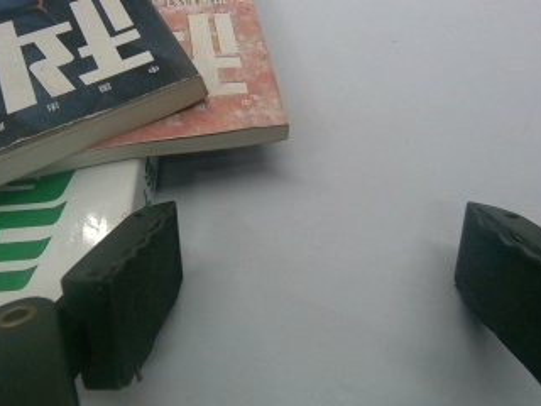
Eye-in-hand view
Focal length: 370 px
As the crow flies, the spot at 198,235 to the white-and-green bottom magazine @ 4,246 is 0.048 m.
As the crow flies, the spot at 489,158 to the spot at 447,136 is 0.016 m.
As the crow flies, the spot at 212,234 to the spot at 127,330 is 0.048 m.
As the crow flies, the spot at 218,46 to the spot at 163,34 is 0.019 m.
